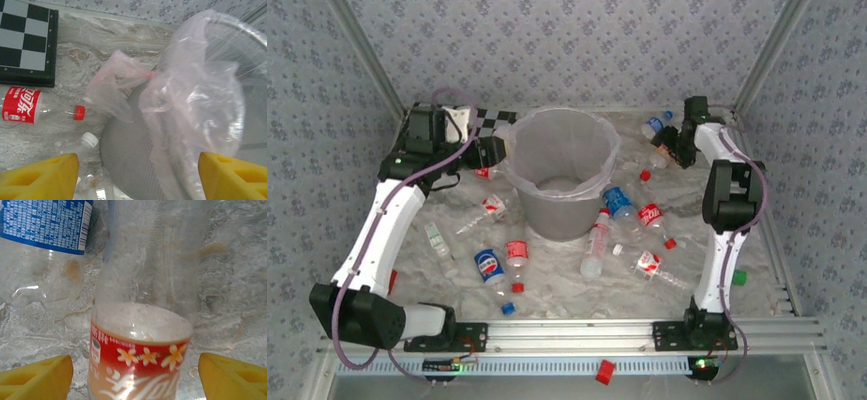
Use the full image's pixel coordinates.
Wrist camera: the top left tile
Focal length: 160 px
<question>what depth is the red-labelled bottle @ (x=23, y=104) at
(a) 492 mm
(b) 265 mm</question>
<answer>(b)</answer>
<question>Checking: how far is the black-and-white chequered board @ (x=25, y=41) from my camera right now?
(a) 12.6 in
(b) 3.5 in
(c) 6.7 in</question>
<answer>(a)</answer>
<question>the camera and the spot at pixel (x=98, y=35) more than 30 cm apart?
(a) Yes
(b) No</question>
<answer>(a)</answer>
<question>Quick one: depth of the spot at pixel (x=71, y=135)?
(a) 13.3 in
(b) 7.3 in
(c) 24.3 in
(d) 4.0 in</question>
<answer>(a)</answer>
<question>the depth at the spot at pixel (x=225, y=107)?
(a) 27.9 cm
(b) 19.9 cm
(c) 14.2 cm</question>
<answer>(c)</answer>
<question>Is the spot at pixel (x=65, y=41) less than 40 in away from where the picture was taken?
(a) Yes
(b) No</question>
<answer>(a)</answer>
